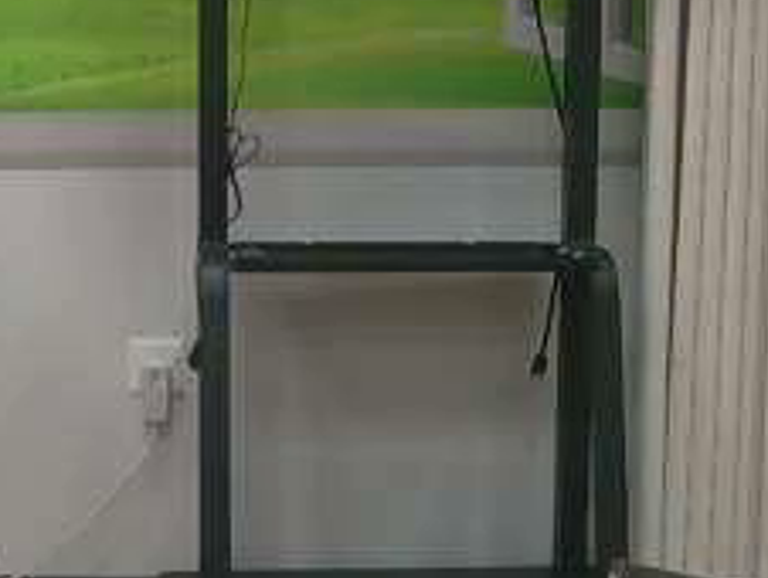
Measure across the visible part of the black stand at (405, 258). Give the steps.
True span ≈ 54.2 cm
Edges: (198, 258), (609, 258)
Apparent span = 609 - 198 = 411 px
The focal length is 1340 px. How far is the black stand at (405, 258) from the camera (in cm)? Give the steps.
Distance from the camera = focal length * true span / apparent span = 1340 * 54.2 / 411 = 176.7 cm
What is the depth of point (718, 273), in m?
1.857
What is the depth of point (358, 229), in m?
2.004
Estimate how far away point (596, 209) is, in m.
1.880
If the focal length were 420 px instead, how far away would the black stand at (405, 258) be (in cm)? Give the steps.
Distance from the camera = focal length * true span / apparent span = 420 * 54.2 / 411 = 55.4 cm
